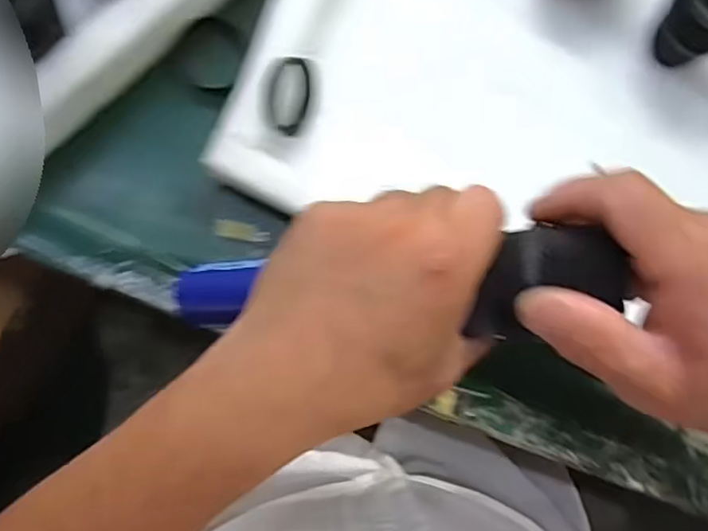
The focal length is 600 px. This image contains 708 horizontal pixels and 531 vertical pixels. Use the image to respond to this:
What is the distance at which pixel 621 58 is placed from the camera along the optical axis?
0.419m

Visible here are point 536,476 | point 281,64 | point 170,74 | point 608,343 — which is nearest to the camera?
point 608,343

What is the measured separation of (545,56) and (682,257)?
0.845 ft

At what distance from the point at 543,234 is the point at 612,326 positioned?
4.4cm

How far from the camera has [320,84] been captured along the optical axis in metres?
0.395

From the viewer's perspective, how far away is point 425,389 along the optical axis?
0.242 m

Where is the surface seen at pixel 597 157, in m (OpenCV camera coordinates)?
(0.166, -0.072, 0.411)

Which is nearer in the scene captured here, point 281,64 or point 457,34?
point 281,64

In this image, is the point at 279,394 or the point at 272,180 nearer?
the point at 279,394

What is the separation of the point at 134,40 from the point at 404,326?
10.25 inches

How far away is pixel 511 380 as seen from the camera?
40.1cm

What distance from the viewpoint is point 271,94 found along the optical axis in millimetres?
368

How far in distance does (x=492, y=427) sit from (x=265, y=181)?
21.6 cm

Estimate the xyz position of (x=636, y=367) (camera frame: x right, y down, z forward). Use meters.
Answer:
(0.104, 0.037, 0.210)

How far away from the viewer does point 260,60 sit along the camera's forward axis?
1.204 feet

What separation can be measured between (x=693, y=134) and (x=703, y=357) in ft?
0.875

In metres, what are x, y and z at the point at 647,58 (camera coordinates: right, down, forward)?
(0.200, -0.138, 0.418)

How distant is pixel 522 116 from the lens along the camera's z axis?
42.2cm

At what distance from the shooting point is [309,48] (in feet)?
1.282

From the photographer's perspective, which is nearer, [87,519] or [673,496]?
[87,519]

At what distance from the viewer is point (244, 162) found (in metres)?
0.370

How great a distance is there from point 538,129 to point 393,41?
4.41 inches

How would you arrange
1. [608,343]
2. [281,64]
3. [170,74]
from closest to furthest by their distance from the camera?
[608,343], [281,64], [170,74]
